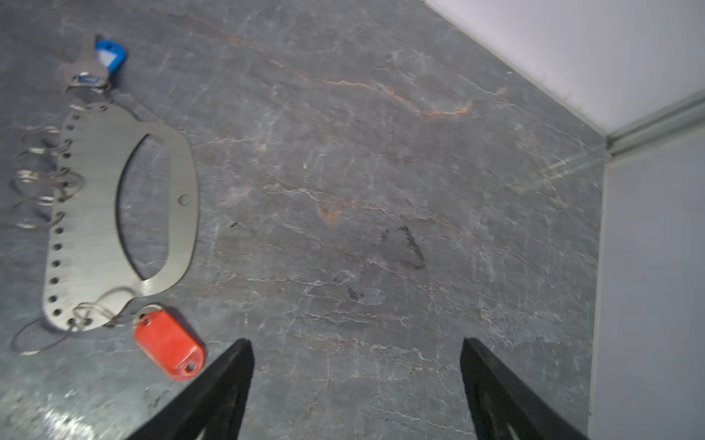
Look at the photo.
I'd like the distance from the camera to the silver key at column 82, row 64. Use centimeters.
19.1 cm
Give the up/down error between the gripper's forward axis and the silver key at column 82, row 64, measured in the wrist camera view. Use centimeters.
up 9.6 cm
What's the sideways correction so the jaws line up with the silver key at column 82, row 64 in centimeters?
left 20.9 cm
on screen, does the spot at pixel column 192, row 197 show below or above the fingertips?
above
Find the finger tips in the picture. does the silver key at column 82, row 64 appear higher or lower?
higher
